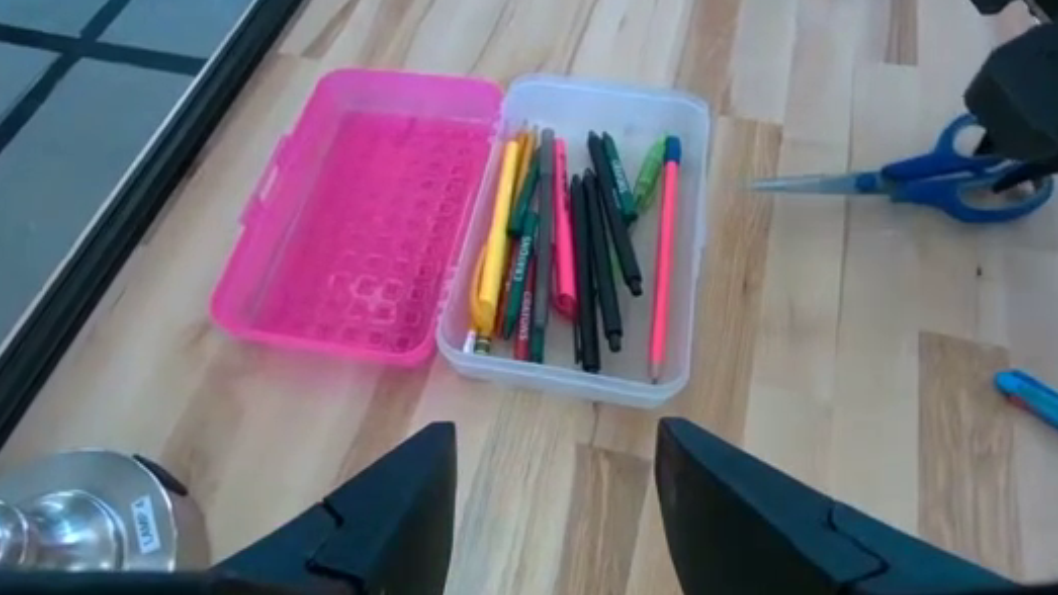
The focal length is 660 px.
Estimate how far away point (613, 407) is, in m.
0.359
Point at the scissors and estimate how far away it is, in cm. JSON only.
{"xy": [947, 179], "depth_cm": 39.7}
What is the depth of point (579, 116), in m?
0.447
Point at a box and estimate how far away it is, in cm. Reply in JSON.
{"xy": [367, 213], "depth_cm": 43.2}
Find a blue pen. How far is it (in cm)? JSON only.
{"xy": [1032, 395], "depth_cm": 33.7}
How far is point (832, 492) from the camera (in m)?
0.329
